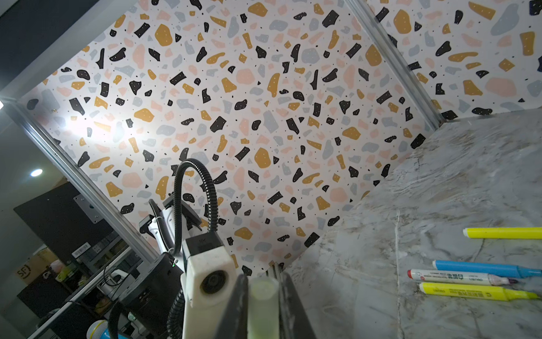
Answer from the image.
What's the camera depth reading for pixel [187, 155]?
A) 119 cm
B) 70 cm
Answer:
B
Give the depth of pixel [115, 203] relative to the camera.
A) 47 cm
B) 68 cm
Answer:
B
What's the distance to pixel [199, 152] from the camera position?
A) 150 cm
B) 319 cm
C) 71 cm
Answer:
C
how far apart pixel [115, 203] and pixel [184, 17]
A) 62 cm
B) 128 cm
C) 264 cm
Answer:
A
